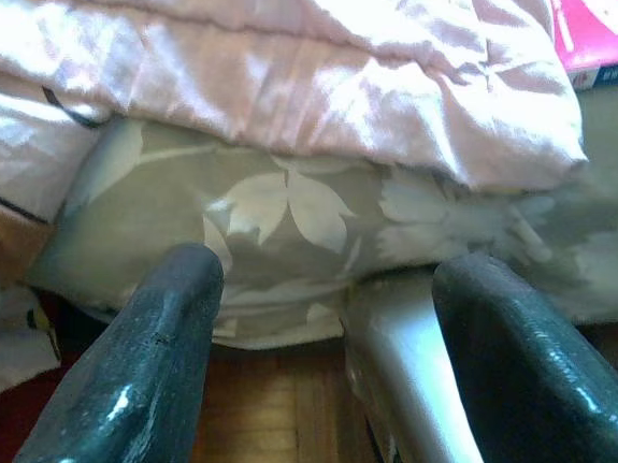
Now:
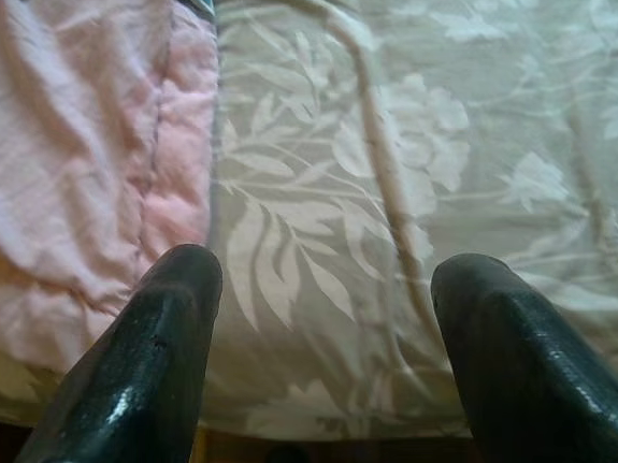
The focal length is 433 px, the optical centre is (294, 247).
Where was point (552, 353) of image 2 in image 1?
on the gripper
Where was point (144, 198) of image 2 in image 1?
out of view
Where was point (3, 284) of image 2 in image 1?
[326, 66]
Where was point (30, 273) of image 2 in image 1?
[364, 47]
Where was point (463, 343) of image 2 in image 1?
on the gripper
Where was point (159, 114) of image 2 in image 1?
out of view
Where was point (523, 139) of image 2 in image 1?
out of view
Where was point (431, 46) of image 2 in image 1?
out of view
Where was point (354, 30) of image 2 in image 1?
out of view
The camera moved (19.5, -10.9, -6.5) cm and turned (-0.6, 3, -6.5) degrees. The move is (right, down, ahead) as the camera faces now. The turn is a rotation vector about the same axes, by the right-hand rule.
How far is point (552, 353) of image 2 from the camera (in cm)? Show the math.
In image 1: it moves with the camera, so can't triangulate
Estimated depth ≈ 6.1 cm
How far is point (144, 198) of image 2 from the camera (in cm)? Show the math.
In image 1: out of view, so can't triangulate
Estimated depth ≈ 29.0 cm
